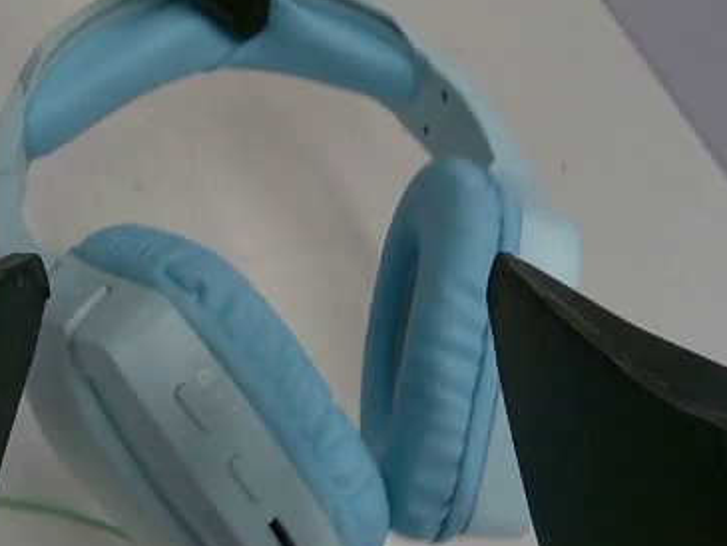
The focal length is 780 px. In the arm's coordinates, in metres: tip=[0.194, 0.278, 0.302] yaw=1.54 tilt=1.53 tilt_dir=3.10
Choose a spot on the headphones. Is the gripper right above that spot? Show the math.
Headphones: pixel (174, 393)
Spot straight below the gripper: (207, 360)
Error right in the image ≈ -0.007 m
Error up in the image ≈ -0.007 m
Image right, in the arm's axes = (cos(yaw), sin(yaw)) = (cos(1.54), sin(1.54)) = (0.031, 1.000)
Image up, in the arm's axes = (-sin(yaw), cos(yaw)) = (-1.000, 0.031)
Move = error right · image right + error up · image up = -0.007 · (0.031, 1.000) + (-0.007) · (-1.000, 0.031) = (0.007, -0.007) m
Goal = tip + move = (0.194, 0.278) + (0.007, -0.007) = (0.201, 0.271) m
Length of the move = √(0.007² + (-0.007)²) = 0.010 m
Lined up (within 0.02 m)? 0.010 < 0.02, so yes
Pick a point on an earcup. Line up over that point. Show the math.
Earcup: pixel (228, 313)
Spot straight below the gripper: (207, 360)
Error right in the image ≈ 0.003 m
Error up in the image ≈ 0.011 m
Image right, in the arm's axes = (cos(yaw), sin(yaw)) = (cos(1.54), sin(1.54)) = (0.031, 1.000)
Image up, in the arm's axes = (-sin(yaw), cos(yaw)) = (-1.000, 0.031)
Move = error right · image right + error up · image up = 0.003 · (0.031, 1.000) + 0.011 · (-1.000, 0.031) = (-0.011, 0.003) m
Goal = tip + move = (0.194, 0.278) + (-0.011, 0.003) = (0.183, 0.281) m
Length of the move = √((-0.011)² + 0.003²) = 0.011 m
Lined up to begin with (within 0.02 m)? 0.011 < 0.02, so yes
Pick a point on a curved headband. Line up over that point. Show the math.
Curved headband: pixel (144, 36)
Spot straight below the gripper: (207, 360)
Error right in the image ≈ -0.026 m
Error up in the image ≈ 0.128 m
Image right, in the arm's axes = (cos(yaw), sin(yaw)) = (cos(1.54), sin(1.54)) = (0.031, 1.000)
Image up, in the arm's axes = (-sin(yaw), cos(yaw)) = (-1.000, 0.031)
Move = error right · image right + error up · image up = -0.026 · (0.031, 1.000) + 0.128 · (-1.000, 0.031) = (-0.129, -0.022) m
Goal = tip + move = (0.194, 0.278) + (-0.129, -0.022) = (0.065, 0.256) m
Length of the move = √((-0.129)² + (-0.022)²) = 0.131 m
Lined up to begin with (within 0.02 m)? 0.131 ≥ 0.02, so no
